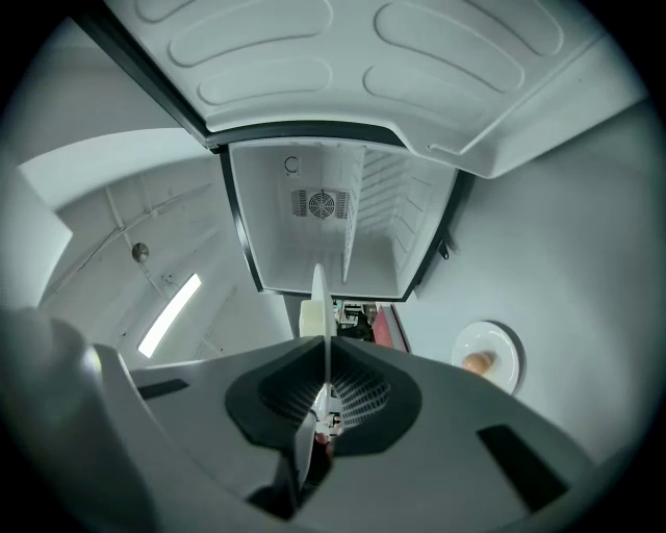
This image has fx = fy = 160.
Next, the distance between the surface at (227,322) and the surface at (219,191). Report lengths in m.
2.80
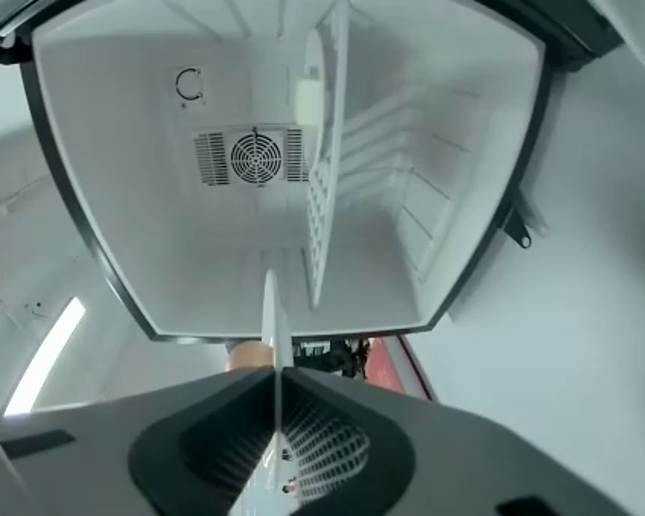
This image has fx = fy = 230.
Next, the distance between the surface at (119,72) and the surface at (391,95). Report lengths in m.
0.37
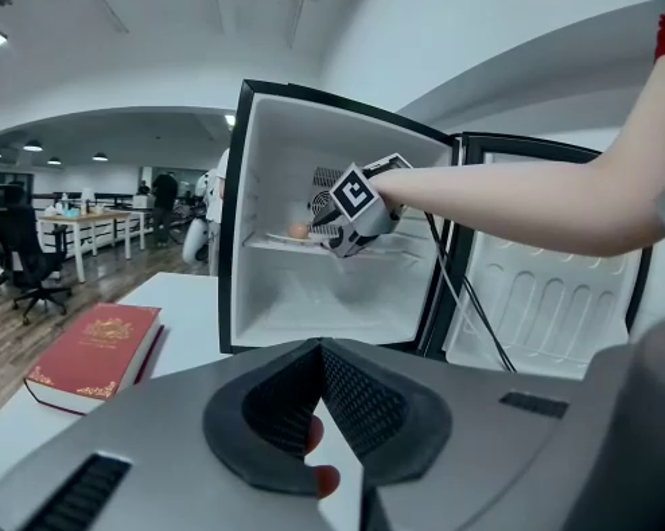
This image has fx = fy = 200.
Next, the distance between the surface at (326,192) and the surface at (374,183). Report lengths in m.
0.28
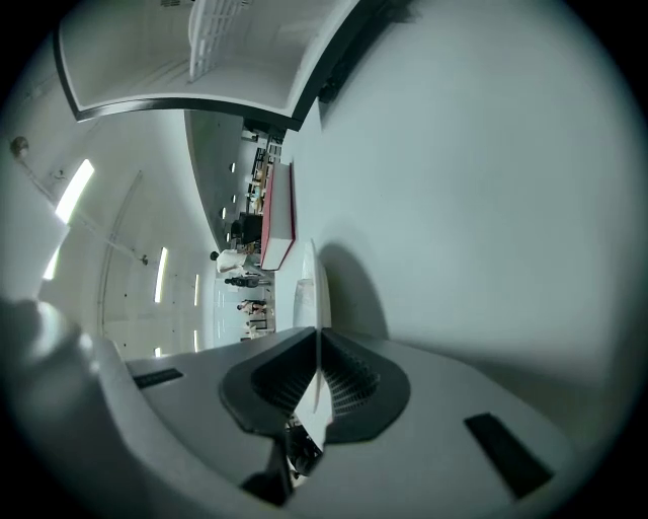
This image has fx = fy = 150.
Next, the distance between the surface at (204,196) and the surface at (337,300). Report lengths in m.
4.40
